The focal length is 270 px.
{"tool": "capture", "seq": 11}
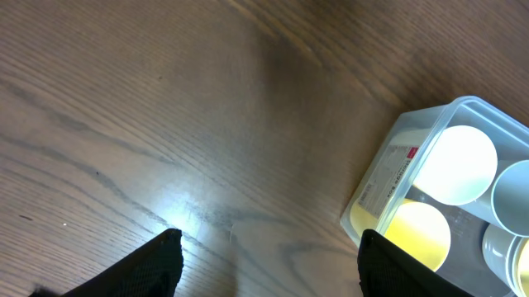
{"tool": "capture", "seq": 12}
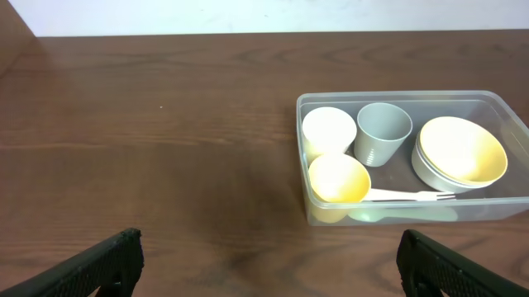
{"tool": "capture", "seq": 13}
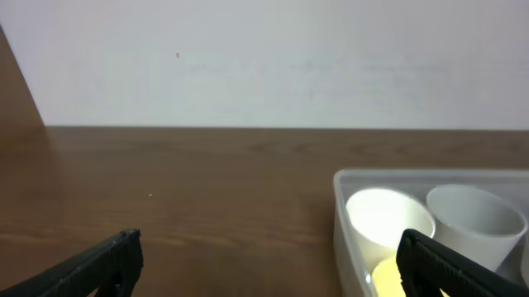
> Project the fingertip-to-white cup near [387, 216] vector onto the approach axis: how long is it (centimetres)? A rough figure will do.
12
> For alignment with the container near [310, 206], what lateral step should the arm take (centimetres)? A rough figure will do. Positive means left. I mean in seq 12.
-5
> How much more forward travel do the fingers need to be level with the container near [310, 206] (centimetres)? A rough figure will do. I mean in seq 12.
19
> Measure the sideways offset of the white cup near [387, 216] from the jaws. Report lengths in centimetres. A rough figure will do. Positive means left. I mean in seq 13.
-11
